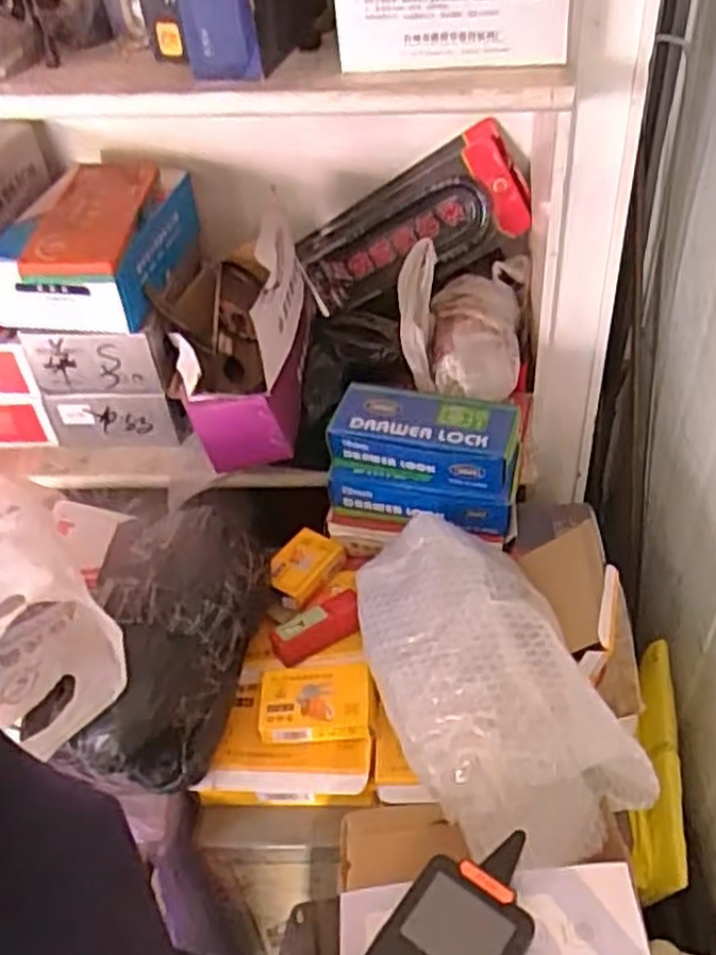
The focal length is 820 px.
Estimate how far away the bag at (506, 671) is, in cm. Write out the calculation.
Opposite edges: (386, 544), (590, 859)
Physical span ≈ 29.8 cm
Apparent span = √((590 − 386)² + (859 − 544)²) = 375 px
Depth = focal length × physical span ÷ apparent span = 820 × 29.8 ÷ 375 = 65.2 cm
